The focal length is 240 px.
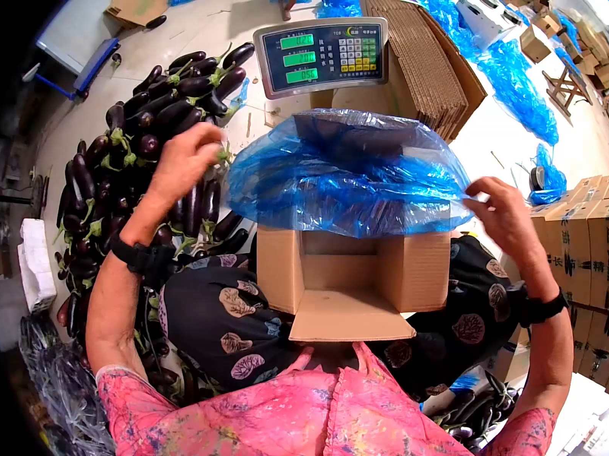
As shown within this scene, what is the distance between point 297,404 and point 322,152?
1.213 ft

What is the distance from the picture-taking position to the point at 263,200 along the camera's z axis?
399mm

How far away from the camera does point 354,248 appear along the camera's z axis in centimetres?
57.3

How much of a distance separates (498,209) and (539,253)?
79 millimetres

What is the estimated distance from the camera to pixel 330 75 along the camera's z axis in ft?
1.20

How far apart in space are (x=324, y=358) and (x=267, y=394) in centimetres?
16.7

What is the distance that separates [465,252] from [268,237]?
14.78 inches

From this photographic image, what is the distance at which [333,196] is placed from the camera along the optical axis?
0.37m

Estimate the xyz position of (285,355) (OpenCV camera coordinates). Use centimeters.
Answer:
(-3.6, 20.2, 33.4)

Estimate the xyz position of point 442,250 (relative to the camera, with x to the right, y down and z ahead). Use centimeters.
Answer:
(22.8, 3.7, 34.1)

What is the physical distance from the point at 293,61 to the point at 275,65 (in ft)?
0.11

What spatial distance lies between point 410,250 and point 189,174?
344mm

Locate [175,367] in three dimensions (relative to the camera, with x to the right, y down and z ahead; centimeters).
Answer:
(-53.3, 53.3, 69.8)

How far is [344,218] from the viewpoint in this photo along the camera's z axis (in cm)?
36.9

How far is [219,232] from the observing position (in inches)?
24.71

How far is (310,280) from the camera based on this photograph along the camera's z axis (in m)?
0.57

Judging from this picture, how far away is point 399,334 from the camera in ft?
0.91

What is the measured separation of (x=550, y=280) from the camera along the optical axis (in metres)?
0.15
